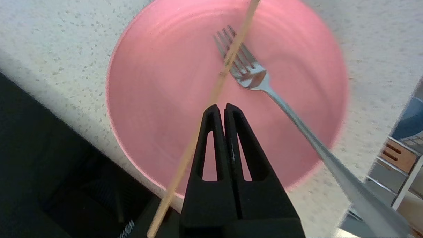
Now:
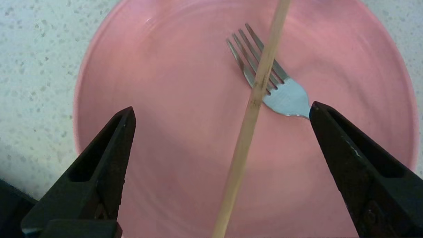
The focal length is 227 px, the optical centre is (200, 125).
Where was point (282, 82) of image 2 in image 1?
[253, 67]
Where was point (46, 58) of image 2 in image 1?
[96, 45]
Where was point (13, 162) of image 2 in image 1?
[68, 109]
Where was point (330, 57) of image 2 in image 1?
[292, 51]
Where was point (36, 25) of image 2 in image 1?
[92, 24]
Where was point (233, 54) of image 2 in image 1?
[216, 45]
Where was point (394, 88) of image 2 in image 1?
[335, 74]
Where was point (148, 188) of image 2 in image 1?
[149, 132]
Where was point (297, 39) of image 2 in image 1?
[268, 37]
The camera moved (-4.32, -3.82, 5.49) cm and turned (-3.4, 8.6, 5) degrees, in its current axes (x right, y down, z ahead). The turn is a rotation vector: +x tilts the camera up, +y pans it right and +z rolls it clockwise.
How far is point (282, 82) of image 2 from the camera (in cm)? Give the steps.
Same point in image 1: (253, 67)
Lens distortion: small
With the camera's turn undone = (253, 67) rotated by (3.4, -8.6, -5) degrees = (213, 51)
Disparity in x = 213 − 282 = -69 px
Pixels from centre = 213 − 200 = 13 px
Depth = (focal length × move right − pixels from centre × move ahead) / disparity = (227 × (-4.32) − 13 × 5.49) / (-69) = (-980.64 − 71.37) / (-69) = -1052.01 / (-69) = 15.2 cm
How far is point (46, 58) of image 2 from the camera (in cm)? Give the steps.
Same point in image 1: (96, 45)
Lens distortion: small
With the camera's turn undone = (96, 45) rotated by (3.4, -8.6, -5) degrees = (40, 34)
Disparity in y = 34 − 58 = -24 px
Pixels from centre = 34 − 125 = -91 px
Depth = (focal length × move down − pixels from centre × move ahead) / disparity = (227 × (-3.82) − (-91) × 5.49) / (-24) = (-867.14 − (-499.59)) / (-24) = -367.55 / (-24) = 15.3 cm
